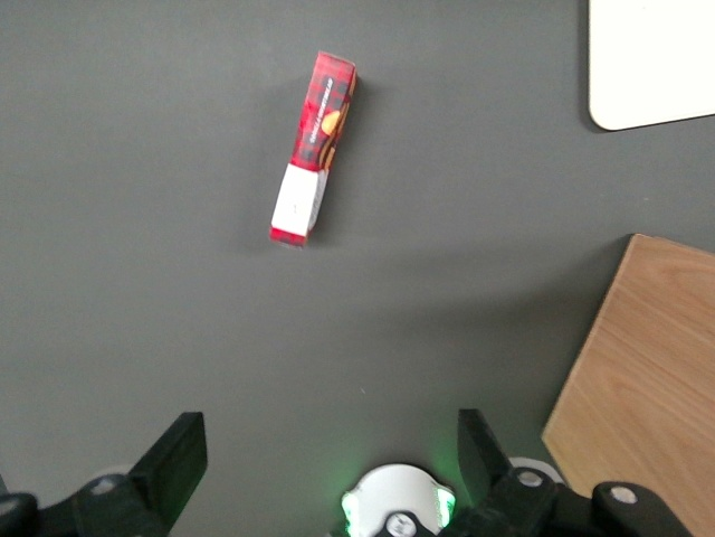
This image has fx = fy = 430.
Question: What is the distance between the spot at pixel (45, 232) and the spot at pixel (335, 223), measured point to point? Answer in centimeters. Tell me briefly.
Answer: roughly 40.8 cm

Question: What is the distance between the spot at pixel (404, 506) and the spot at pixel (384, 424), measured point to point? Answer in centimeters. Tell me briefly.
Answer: roughly 12.1 cm

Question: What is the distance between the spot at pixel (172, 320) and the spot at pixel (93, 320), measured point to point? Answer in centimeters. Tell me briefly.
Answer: roughly 12.0 cm

